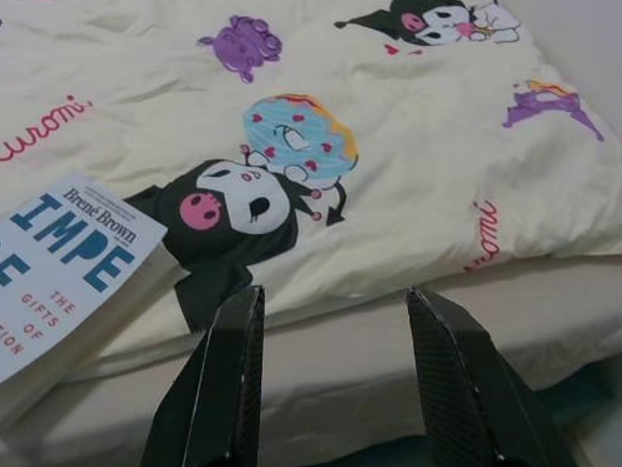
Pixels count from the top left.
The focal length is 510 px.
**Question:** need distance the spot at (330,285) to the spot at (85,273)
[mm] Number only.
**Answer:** 210

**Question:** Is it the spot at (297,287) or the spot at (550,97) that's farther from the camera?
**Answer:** spot at (550,97)

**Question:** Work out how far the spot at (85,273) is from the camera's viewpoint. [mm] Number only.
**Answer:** 407

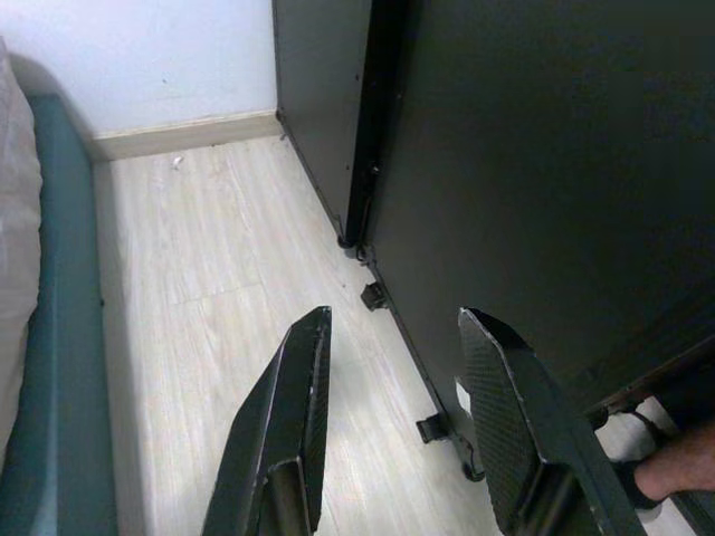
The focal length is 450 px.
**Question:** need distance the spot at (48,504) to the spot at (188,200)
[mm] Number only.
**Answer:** 697

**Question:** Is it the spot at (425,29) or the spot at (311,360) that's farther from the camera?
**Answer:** spot at (425,29)

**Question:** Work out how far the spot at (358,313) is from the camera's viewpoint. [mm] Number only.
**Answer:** 936

